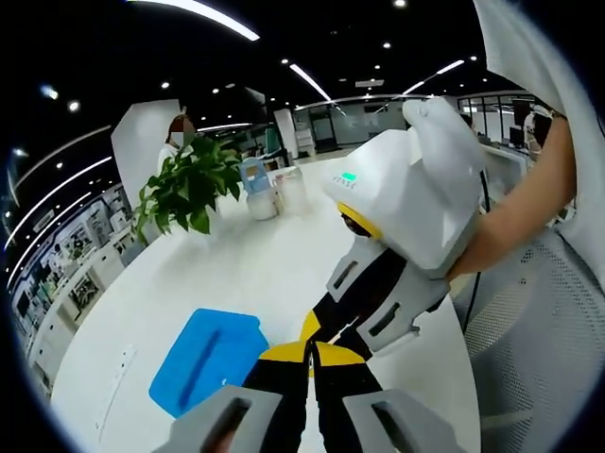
<question>How far back from the lens is point (404, 297)?</question>
<answer>10.6 centimetres.</answer>
<question>How far back from the lens is point (417, 264)?</question>
<answer>7.7 centimetres.</answer>
<question>How far back from the lens is point (319, 115)?</question>
<answer>496.6 centimetres.</answer>
<question>How far back from the lens is point (225, 122)?</question>
<answer>406.6 centimetres.</answer>
<question>How far back from the lens is point (445, 187)?</question>
<answer>6.0 centimetres.</answer>
<question>How far back from the lens is point (200, 117)?</question>
<answer>341.0 centimetres.</answer>
<question>point (389, 332) further than 7 centimetres from cam</question>
<answer>Yes.</answer>
